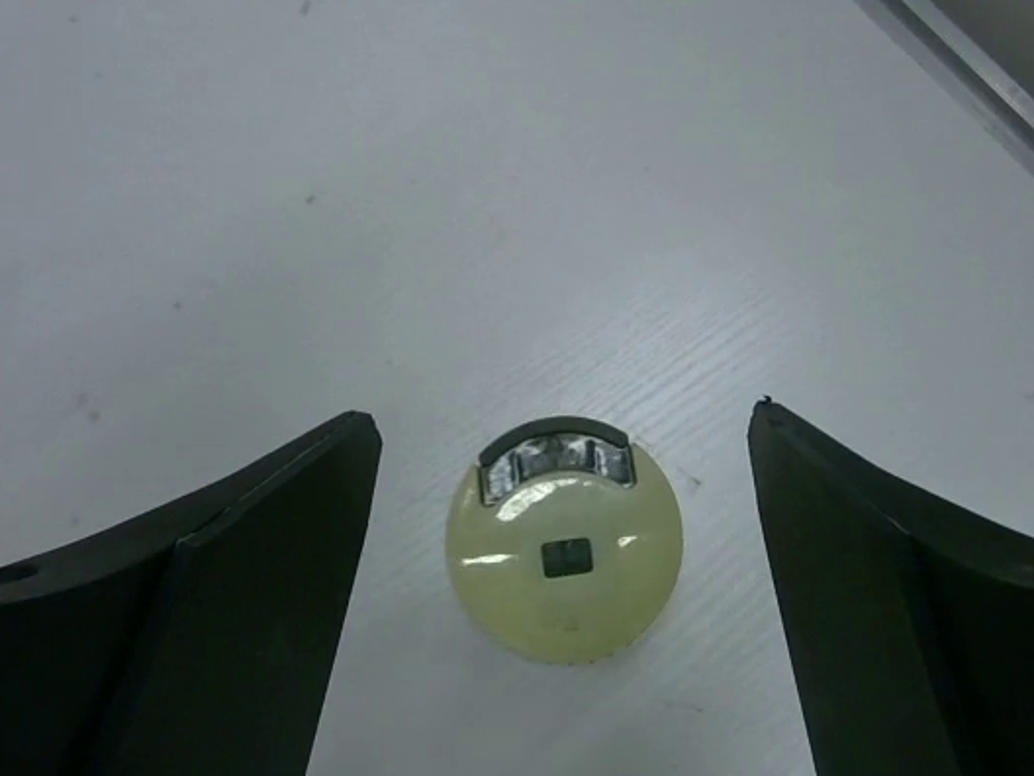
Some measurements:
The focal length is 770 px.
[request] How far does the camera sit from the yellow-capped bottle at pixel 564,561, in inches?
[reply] roughly 5.8 inches
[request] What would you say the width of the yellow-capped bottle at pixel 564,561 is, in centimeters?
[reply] roughly 4.6 centimeters
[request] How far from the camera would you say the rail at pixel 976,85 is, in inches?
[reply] roughly 12.4 inches
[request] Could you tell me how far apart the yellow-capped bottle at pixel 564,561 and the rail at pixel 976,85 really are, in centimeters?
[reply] roughly 27.6 centimeters
